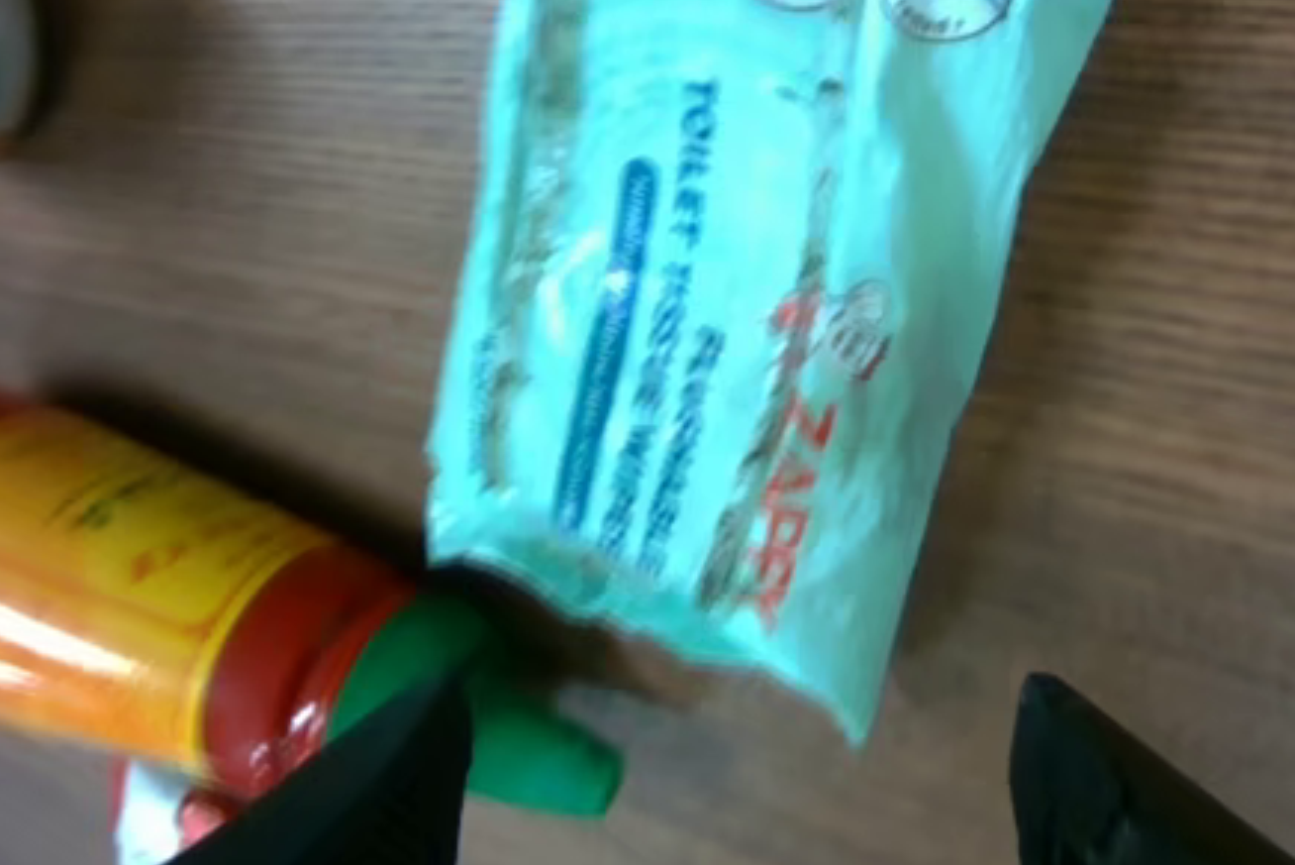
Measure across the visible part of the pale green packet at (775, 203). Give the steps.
Real span ≈ 6.5 cm
Opposite edges: (490, 105), (998, 280)
Apparent span = sqrt((998 - 490)^2 + (280 - 105)^2) = 537 px
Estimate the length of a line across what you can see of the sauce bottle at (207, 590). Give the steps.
Real span ≈ 4.6 cm
Opposite edges: (156, 758), (237, 494)
Apparent span = sqrt((237 - 156)^2 + (758 - 494)^2) = 276 px
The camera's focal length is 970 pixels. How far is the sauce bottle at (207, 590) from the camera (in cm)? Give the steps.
Depth = focal length * real span / apparent span = 970 * 4.6 / 276 = 16.2 cm
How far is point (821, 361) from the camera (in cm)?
11.1
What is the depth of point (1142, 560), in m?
0.130
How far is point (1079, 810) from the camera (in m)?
0.077
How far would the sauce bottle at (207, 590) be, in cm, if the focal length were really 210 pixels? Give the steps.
Depth = focal length * real span / apparent span = 210 * 4.6 / 276 = 3.5 cm
